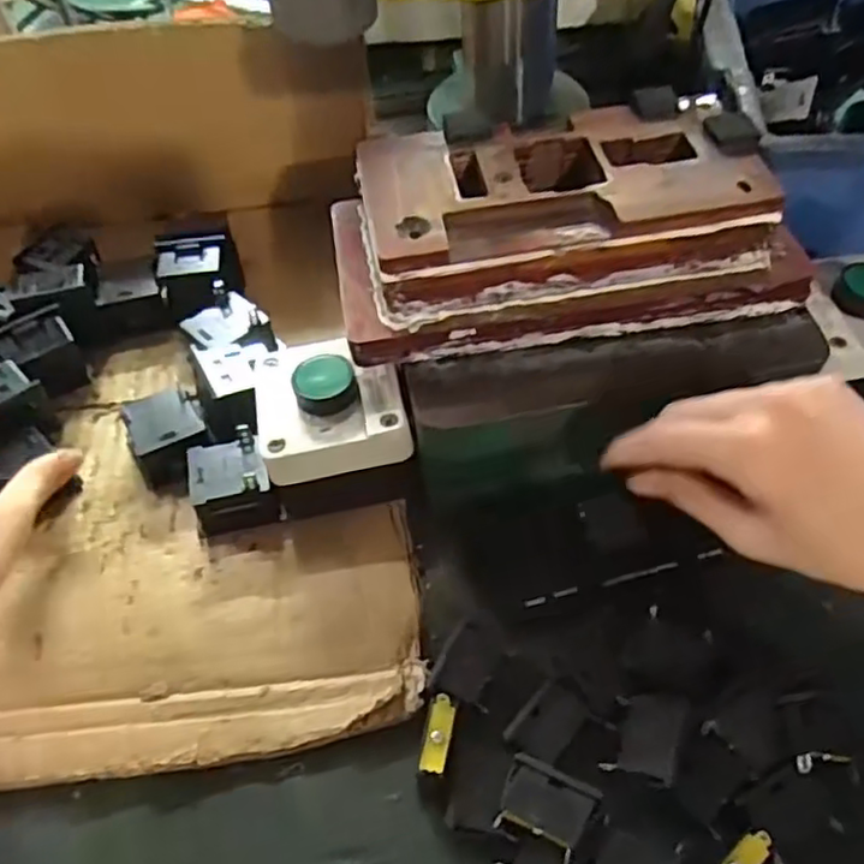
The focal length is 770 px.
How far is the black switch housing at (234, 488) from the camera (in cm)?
37.5
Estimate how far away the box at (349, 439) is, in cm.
37.3
